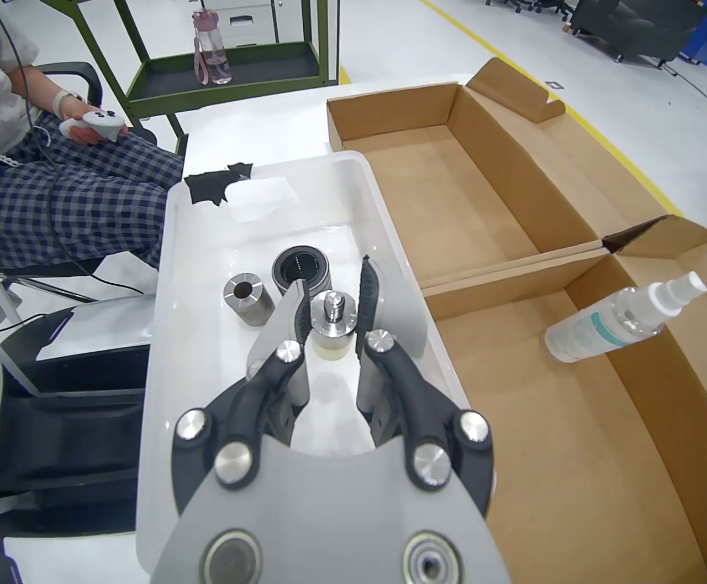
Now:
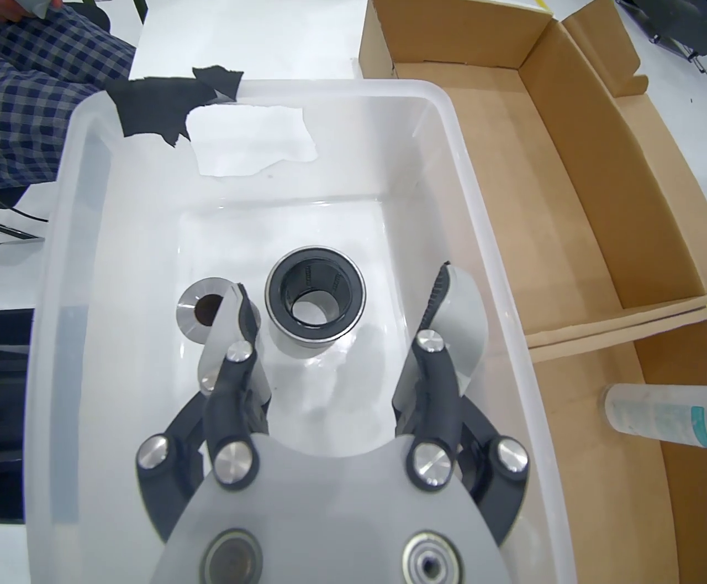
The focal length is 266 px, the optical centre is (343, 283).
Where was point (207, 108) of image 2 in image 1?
[235, 183]
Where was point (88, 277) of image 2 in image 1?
[178, 272]
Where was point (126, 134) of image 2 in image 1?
[193, 202]
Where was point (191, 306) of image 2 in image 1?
[231, 290]
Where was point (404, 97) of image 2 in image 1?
[340, 160]
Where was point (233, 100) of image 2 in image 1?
[249, 178]
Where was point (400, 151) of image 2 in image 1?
[350, 190]
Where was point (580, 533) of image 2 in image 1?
[546, 450]
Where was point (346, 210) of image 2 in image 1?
[327, 235]
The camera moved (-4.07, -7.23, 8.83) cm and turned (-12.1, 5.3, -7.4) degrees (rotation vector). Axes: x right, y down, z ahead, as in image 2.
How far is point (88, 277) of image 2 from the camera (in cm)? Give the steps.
Same point in image 1: (178, 272)
Lens distortion: too large to triangulate
Depth ≈ 11.8 cm
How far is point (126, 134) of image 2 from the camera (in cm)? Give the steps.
Same point in image 1: (193, 202)
Lens distortion: too large to triangulate
Depth ≈ 13.9 cm
